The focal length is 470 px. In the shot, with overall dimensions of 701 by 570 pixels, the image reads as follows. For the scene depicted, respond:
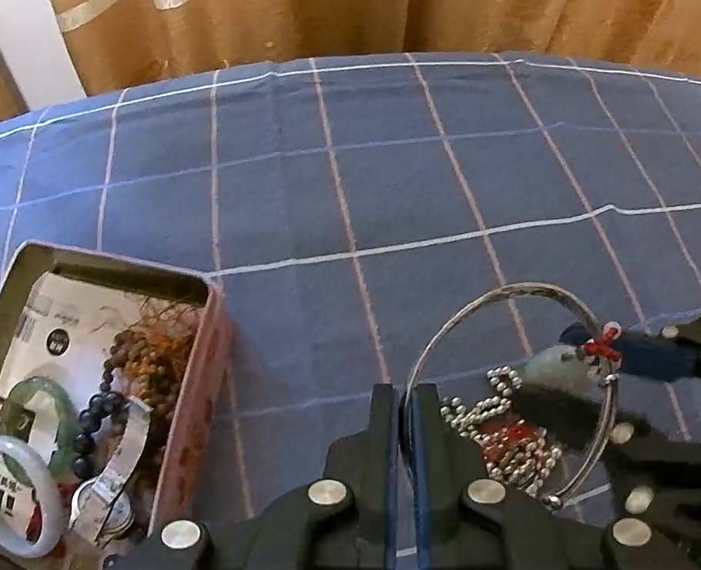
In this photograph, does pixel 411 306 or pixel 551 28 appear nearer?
pixel 411 306

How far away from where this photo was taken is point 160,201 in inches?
12.57

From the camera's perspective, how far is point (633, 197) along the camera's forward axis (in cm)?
33.1

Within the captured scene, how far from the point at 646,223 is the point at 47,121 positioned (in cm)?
52.9

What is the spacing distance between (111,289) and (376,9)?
2.018 feet

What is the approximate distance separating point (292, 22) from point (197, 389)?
0.63 metres

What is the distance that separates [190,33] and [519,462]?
0.67 meters

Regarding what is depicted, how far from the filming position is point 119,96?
1.204ft

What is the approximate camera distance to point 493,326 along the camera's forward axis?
281 millimetres

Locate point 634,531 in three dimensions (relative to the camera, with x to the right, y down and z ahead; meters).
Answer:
(0.045, 0.041, 0.059)

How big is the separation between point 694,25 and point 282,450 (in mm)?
1164

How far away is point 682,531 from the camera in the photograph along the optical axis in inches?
3.35

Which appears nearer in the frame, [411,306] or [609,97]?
[411,306]

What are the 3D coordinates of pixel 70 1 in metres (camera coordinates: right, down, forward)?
(-0.415, -0.397, 0.497)

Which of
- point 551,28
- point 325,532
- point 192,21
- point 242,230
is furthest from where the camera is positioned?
point 551,28

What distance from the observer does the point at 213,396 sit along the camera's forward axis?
9.91 inches

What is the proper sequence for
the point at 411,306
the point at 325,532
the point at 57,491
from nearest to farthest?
the point at 325,532 < the point at 57,491 < the point at 411,306

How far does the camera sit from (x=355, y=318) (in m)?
0.28

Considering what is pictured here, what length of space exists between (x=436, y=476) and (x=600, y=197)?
321mm

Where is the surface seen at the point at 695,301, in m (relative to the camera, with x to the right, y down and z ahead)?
(0.259, 0.014, 0.288)

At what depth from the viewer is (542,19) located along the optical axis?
0.65m

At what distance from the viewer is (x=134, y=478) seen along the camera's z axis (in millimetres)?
224
